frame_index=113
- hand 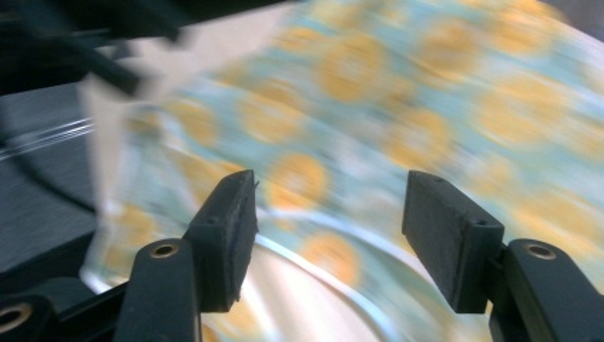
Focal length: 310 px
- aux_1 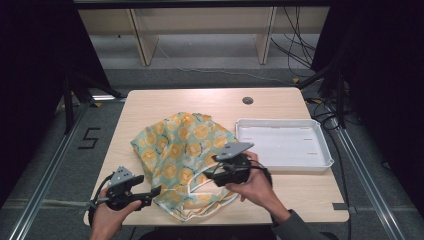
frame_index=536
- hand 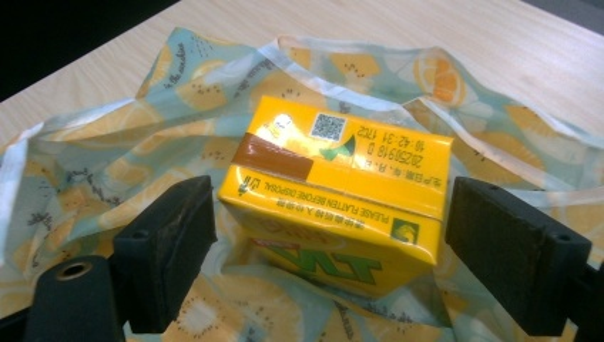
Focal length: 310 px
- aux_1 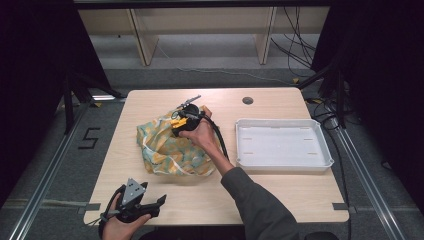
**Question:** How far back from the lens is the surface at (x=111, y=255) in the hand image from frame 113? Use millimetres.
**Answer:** 223 millimeters.

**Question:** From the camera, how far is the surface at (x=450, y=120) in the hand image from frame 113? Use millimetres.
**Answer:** 269 millimeters.

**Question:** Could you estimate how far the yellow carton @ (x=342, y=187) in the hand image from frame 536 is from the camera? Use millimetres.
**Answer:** 89 millimeters.

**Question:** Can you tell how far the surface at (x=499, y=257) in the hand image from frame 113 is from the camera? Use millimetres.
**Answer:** 70 millimeters.

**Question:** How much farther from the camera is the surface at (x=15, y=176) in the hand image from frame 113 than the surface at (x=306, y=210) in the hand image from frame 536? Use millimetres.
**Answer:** 983 millimeters.

